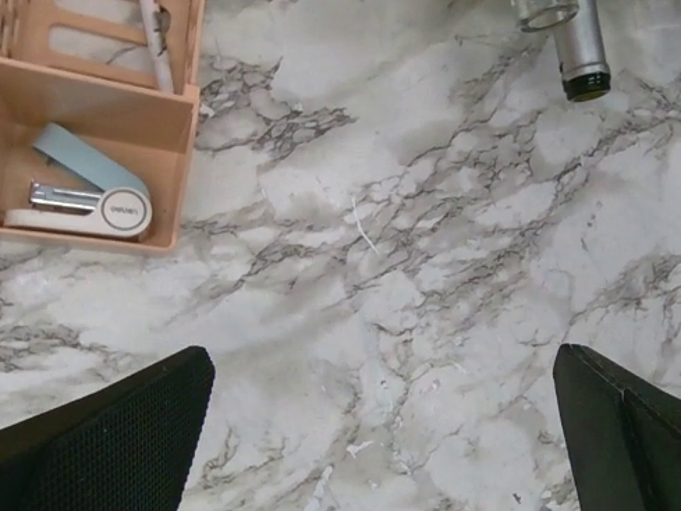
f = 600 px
What's the camera depth reading for the spot at [548, 180]? Use a full sentence.
Answer:
Looking through the camera, the spot at [548, 180] is about 44.1 centimetres away.
What's the camera depth reading for the spot at [68, 229]? Use a full sentence.
Answer:
Looking through the camera, the spot at [68, 229] is about 30.9 centimetres away.
What's the camera depth reading for the spot at [249, 181]? Use a full sentence.
Answer:
Looking through the camera, the spot at [249, 181] is about 37.0 centimetres away.
What's the camera depth reading for the spot at [613, 423]? Use a full sentence.
Answer:
Looking through the camera, the spot at [613, 423] is about 10.3 centimetres away.
What's the camera depth reading for the spot at [499, 283]? Use a full sentence.
Answer:
Looking through the camera, the spot at [499, 283] is about 42.0 centimetres away.
What's the camera depth reading for the spot at [102, 120]? Use a full sentence.
Answer:
Looking through the camera, the spot at [102, 120] is about 31.2 centimetres away.
